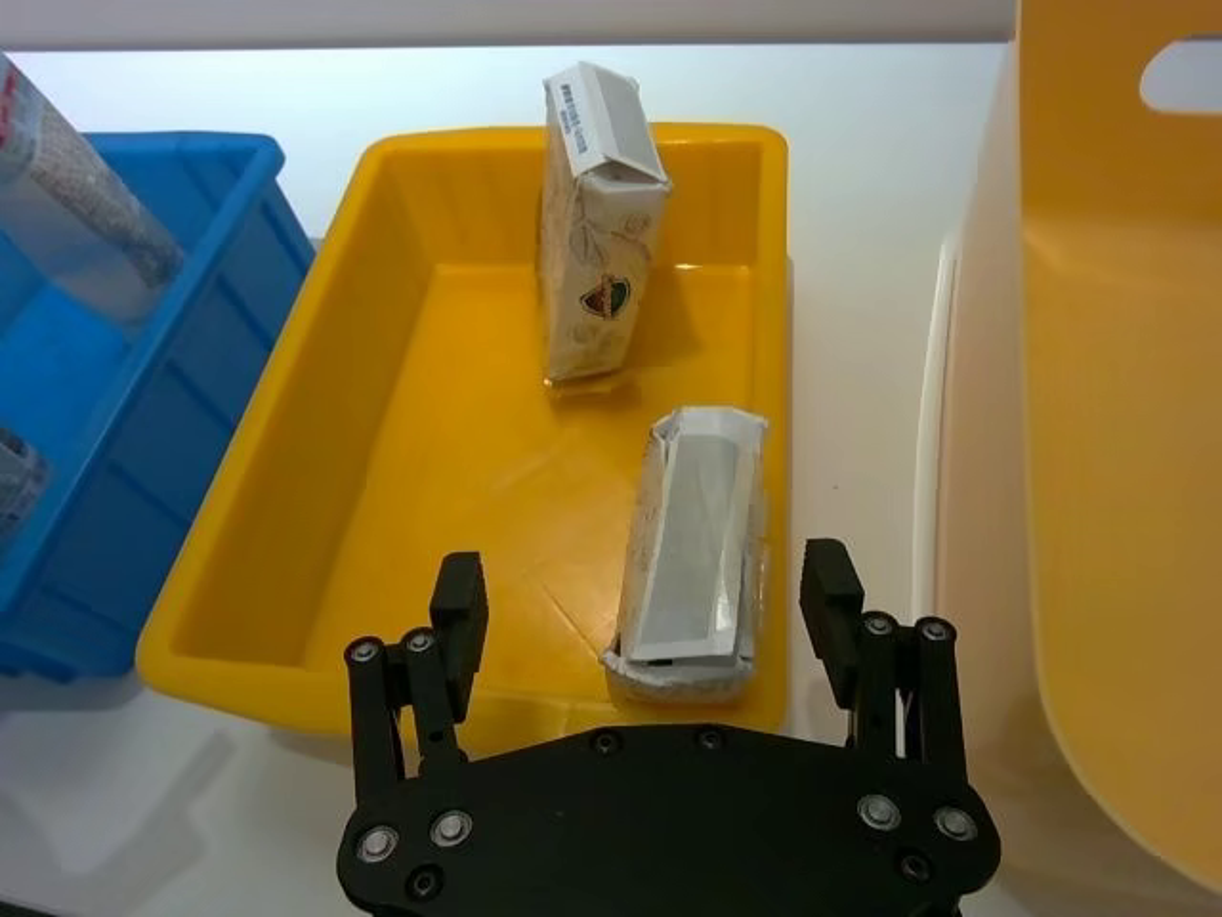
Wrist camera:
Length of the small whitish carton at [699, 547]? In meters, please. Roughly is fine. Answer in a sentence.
I make the small whitish carton at [699, 547] about 0.07 m.
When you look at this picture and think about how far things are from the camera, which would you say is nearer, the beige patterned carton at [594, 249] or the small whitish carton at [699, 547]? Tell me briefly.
Going with the small whitish carton.
